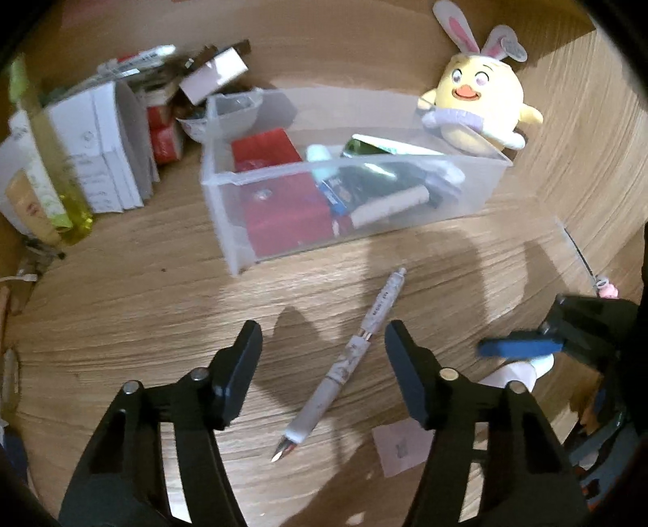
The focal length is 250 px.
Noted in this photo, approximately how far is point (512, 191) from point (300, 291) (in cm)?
34.5

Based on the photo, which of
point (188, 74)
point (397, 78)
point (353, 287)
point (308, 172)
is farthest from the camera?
point (397, 78)

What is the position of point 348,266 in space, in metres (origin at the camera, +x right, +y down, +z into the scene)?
(0.018, 0.003, 0.177)

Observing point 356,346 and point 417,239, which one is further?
point 417,239

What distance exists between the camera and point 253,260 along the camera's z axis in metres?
0.163

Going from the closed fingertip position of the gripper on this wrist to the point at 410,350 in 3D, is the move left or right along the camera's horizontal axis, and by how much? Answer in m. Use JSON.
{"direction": "right", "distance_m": 0.033}

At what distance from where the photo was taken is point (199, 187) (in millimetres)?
217

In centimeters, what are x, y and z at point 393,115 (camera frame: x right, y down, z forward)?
(8.8, -18.6, 26.8)

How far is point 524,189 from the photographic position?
30.2cm

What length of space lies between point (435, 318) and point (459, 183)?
10.9cm

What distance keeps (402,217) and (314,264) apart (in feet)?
0.259

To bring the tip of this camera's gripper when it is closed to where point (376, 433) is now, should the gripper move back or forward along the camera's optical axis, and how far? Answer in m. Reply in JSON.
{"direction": "back", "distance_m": 0.025}

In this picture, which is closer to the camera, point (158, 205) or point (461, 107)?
point (158, 205)

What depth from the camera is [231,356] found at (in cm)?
8.3

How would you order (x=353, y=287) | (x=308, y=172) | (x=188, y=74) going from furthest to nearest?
1. (x=188, y=74)
2. (x=353, y=287)
3. (x=308, y=172)

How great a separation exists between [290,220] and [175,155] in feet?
0.616

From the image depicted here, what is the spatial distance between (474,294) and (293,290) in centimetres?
13.9

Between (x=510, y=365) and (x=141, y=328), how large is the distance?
0.254 meters

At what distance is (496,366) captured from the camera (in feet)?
0.441

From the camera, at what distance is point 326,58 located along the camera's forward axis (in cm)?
26.9

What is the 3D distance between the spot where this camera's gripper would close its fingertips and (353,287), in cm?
4.5

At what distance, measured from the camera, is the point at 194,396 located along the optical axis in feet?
0.201

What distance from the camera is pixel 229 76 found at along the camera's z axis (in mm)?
199

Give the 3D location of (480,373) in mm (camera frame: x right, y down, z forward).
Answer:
(105, 75, 132)

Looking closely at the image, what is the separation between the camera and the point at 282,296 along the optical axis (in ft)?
0.517

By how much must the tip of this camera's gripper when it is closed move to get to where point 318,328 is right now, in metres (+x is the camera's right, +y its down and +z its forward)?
(-0.003, 0.005, 0.016)

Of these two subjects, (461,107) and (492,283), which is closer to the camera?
(492,283)
